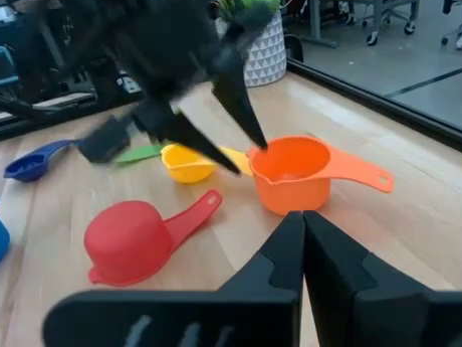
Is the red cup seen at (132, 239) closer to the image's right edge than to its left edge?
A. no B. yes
A. no
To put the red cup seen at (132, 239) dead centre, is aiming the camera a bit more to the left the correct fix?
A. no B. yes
B. yes
